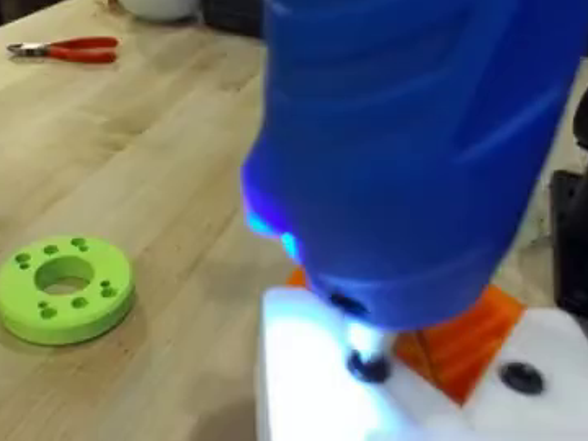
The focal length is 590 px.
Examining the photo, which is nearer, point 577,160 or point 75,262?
point 75,262

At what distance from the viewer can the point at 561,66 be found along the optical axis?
103mm

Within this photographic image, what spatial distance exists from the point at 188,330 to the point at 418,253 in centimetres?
28.2

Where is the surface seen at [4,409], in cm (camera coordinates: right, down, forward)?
(-15.9, 10.3, 31.3)

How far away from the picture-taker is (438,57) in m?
0.098

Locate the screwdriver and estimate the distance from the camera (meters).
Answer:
(435, 98), 0.099 meters

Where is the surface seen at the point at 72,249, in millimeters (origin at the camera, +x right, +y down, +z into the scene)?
(-151, 20, 395)

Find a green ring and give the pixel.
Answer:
(66, 286)

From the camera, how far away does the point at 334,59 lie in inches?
4.03

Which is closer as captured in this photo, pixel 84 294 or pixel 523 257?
pixel 84 294

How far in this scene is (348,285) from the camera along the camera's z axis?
128 millimetres

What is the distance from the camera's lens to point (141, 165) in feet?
1.740

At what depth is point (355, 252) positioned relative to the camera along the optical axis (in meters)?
0.120

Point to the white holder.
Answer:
(435, 407)

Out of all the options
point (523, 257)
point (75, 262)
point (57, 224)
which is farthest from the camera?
point (523, 257)

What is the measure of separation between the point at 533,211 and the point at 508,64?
47.7 centimetres

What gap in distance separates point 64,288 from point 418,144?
1.113ft

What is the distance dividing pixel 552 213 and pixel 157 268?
341mm

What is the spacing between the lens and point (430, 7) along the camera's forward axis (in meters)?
0.095

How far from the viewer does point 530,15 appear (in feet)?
0.314
